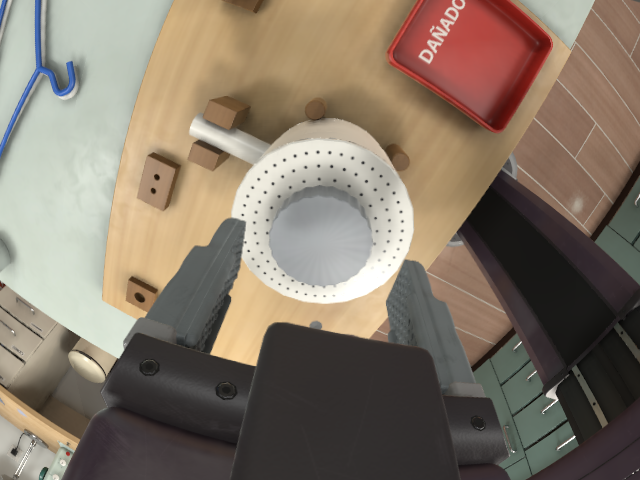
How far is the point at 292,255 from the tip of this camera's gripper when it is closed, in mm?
35

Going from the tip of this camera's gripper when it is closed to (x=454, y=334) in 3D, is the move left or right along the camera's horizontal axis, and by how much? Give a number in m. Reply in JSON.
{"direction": "right", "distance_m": 0.050}

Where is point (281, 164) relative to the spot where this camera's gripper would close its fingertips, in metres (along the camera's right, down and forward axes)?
(-0.022, -0.054, 0.022)

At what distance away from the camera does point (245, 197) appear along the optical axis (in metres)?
0.190

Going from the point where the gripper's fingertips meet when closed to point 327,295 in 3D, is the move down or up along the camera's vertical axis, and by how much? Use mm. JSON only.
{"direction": "down", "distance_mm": 26}

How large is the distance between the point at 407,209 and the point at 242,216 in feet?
0.327

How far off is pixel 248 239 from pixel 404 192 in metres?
0.100

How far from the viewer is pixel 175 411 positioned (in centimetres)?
5.4

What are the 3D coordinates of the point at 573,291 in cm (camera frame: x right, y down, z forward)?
(45.5, 9.2, 46.1)

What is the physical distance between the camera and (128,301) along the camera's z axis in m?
0.378

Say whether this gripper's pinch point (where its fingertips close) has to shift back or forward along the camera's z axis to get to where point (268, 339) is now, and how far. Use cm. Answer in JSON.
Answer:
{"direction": "back", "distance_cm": 10.7}

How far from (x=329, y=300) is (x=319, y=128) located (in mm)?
116

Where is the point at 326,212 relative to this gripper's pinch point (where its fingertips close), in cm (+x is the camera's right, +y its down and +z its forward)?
(0.3, -2.6, 1.7)

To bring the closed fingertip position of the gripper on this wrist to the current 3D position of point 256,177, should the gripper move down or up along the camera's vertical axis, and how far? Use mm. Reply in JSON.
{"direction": "up", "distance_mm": 48}

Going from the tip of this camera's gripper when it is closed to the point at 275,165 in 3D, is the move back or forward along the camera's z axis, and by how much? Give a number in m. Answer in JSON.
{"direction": "forward", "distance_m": 0.022}

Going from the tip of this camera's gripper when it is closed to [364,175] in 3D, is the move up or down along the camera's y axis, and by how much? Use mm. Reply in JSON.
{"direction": "up", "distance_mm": 48}

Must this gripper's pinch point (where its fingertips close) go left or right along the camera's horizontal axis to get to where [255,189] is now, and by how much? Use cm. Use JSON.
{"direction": "left", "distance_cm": 3.8}

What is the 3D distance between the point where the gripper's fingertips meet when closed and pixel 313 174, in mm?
54

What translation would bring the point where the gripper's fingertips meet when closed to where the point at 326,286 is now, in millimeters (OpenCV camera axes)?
(4, 20, 61)

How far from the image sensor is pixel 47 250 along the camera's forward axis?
0.383m
